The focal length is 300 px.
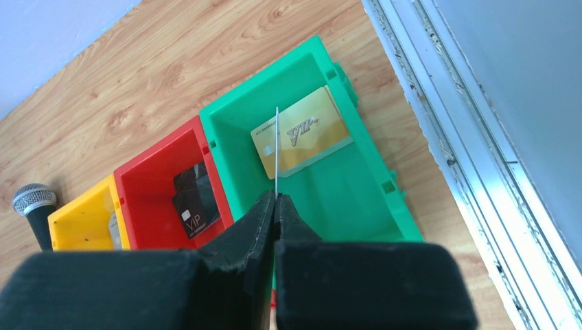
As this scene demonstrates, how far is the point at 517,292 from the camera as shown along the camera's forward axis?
240mm

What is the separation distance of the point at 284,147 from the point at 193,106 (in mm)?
153

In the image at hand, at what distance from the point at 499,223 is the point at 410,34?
19.3cm

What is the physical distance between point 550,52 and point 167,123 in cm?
41.1

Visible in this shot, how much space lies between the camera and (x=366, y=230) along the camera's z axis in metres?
0.262

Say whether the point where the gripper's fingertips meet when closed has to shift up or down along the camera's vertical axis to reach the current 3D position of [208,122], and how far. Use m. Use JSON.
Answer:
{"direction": "up", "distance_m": 0.053}

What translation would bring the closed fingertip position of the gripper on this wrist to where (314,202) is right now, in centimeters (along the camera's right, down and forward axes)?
(3.2, 2.0, 13.5)

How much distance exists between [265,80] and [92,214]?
27.4cm

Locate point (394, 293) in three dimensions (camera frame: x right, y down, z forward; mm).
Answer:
(11, 13, 30)

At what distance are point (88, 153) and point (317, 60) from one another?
39.9cm

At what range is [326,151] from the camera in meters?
0.269

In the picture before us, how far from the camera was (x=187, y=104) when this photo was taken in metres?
0.369

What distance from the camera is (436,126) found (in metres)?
0.275

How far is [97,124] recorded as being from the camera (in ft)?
1.446

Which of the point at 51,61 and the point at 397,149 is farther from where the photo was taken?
the point at 51,61

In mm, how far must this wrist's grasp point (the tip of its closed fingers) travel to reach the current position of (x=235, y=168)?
106

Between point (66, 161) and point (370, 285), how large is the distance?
1.854ft

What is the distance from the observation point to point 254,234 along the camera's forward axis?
0.300ft

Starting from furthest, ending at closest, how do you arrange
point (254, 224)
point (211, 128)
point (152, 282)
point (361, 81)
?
point (361, 81) > point (211, 128) > point (254, 224) > point (152, 282)

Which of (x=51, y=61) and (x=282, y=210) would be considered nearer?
(x=282, y=210)

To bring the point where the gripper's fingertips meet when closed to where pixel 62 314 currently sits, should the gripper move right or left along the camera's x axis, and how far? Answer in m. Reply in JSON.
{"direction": "left", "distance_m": 0.017}

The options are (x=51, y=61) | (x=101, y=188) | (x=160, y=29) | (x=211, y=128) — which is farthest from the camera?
(x=51, y=61)

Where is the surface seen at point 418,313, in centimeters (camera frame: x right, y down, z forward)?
(1.3, 1.5, 2.9)

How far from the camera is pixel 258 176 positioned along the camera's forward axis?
276 mm

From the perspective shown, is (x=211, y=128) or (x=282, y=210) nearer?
(x=282, y=210)

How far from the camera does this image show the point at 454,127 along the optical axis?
0.890 feet

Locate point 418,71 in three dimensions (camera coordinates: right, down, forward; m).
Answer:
(0.128, -0.090, 0.287)
